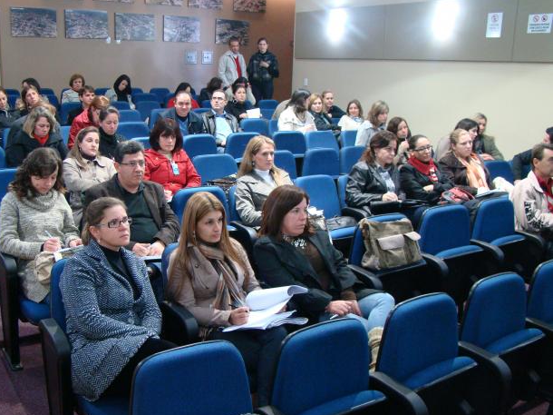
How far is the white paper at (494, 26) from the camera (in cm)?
803.9
